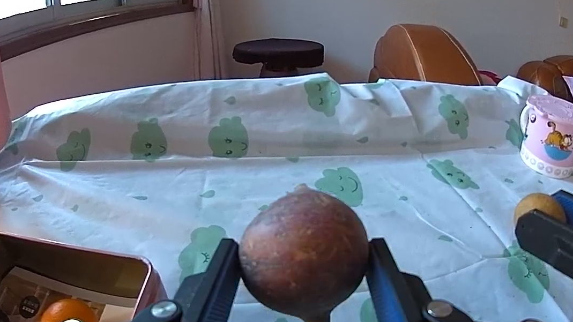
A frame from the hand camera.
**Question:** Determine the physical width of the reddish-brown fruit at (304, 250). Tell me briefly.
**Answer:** Close to 4.1cm.

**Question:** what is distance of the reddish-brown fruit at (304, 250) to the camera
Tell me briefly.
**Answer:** About 9.6cm.

